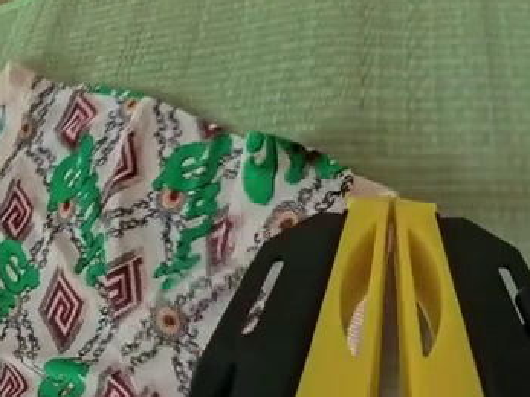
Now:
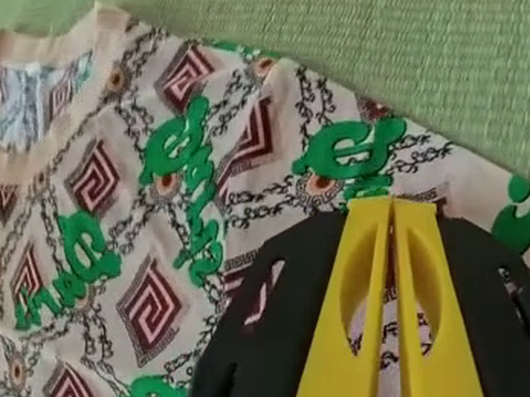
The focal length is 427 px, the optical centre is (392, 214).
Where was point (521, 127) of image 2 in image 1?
[303, 91]
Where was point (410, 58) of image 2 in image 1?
[223, 57]
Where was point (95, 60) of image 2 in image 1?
[8, 113]
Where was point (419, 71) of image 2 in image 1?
[229, 65]
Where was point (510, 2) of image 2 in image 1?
out of view
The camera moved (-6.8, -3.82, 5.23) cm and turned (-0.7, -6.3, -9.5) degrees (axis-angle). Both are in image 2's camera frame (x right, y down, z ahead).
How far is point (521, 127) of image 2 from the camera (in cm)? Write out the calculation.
Same point in image 1: (303, 91)
Lens distortion: small
With the camera's turn undone = (303, 91) rotated by (0.7, 6.3, 9.5) degrees = (372, 78)
Shift in x = 372 - 521 = -149 px
Pixels from centre = 372 - 392 = -20 px
Depth = (focal length * move right - pixels from centre * move ahead) / shift = (427 * (-6.8) - (-20) * 5.23) / (-149) = (-2903.6 - (-104.6)) / (-149) = -2799 / (-149) = 18.8 cm
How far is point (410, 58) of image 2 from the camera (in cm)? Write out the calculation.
Same point in image 1: (223, 57)
Lens distortion: too large to triangulate
Depth ~ 19.7 cm
